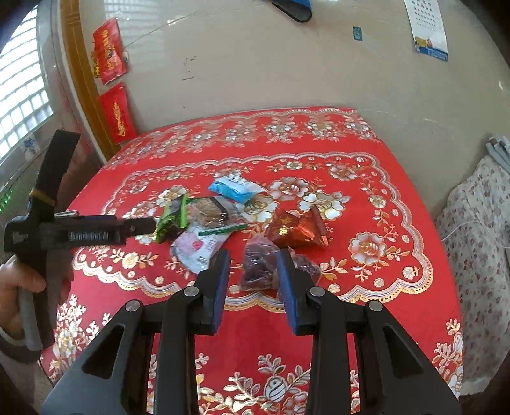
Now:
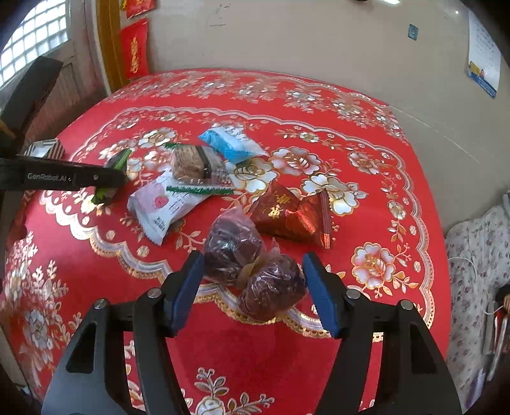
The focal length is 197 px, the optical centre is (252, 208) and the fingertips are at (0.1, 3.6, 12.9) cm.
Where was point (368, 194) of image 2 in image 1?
[351, 197]
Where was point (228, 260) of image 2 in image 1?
[262, 270]
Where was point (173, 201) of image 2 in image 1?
[207, 242]
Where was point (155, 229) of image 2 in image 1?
[199, 265]
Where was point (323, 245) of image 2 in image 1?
[323, 244]
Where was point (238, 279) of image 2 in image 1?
[273, 282]
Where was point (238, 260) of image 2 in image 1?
[269, 268]
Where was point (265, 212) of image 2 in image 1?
[276, 233]
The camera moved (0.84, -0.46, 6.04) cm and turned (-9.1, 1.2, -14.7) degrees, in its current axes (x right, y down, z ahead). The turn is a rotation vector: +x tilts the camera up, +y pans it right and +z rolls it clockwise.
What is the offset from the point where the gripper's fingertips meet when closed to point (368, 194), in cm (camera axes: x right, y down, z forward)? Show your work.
In image 1: (351, 197)
Lens distortion: too large to triangulate
Depth ≈ 19.8 cm
Right of the camera ≈ 13.4 cm
Down from the camera ≈ -1.6 cm
From the fingertips = (right, down, depth) - fingertips = (13.4, -1.6, 19.8) - (0.1, 3.6, 12.9) = (13.3, -5.2, 6.9) cm
Would closing now pinch that exact spot? no
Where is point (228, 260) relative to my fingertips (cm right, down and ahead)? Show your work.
In image 1: (262, 270)
Lens distortion: too large to triangulate
Depth ≈ 11.8 cm
Right of the camera = (x - centre x) × depth / focal length = (228 - 252) × 11.8 / 197 = -1.4 cm
Down from the camera = (y - centre y) × depth / focal length = (260 - 208) × 11.8 / 197 = 3.1 cm
From the fingertips = (right, down, depth) - fingertips = (-1.4, 3.1, 11.8) - (0.1, 3.6, 12.9) = (-1.5, -0.5, -1.1) cm
Would closing now pinch that exact spot? yes
